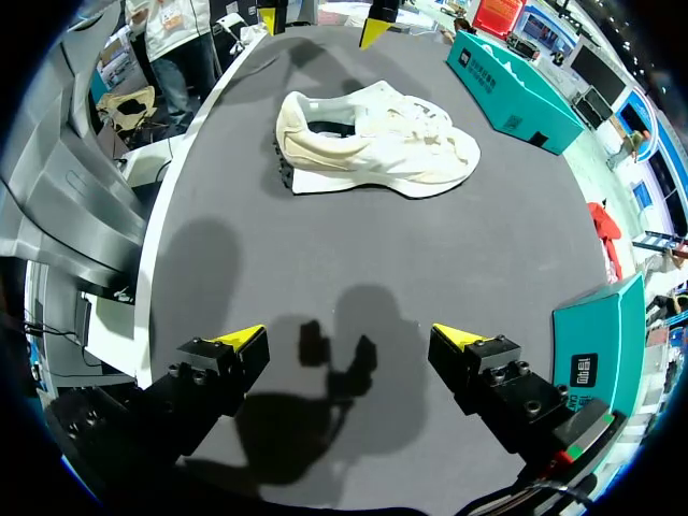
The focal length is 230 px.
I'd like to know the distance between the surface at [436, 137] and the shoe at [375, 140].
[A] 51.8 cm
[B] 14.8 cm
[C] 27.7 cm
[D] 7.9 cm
[D]
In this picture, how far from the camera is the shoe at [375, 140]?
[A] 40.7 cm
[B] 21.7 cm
[B]
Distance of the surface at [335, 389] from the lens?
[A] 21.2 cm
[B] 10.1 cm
[A]
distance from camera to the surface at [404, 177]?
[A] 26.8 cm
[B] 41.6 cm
[A]
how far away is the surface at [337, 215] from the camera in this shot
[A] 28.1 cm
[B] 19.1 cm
[A]
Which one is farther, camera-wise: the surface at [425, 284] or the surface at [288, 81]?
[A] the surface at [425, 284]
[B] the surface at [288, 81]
[B]
